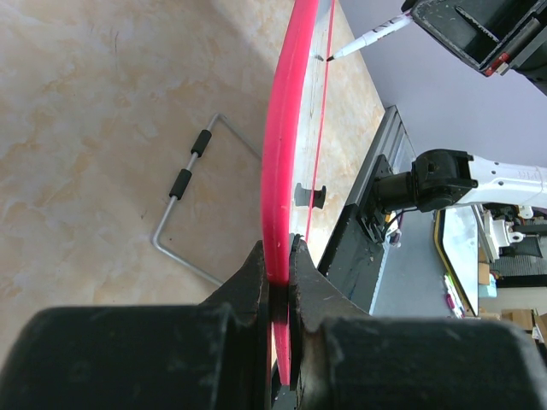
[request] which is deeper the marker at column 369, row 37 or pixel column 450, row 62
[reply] Pixel column 450, row 62.
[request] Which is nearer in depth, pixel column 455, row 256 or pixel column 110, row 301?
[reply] Pixel column 110, row 301.
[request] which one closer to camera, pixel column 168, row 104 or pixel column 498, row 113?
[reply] Pixel column 168, row 104.
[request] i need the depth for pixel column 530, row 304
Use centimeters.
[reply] 253 cm.
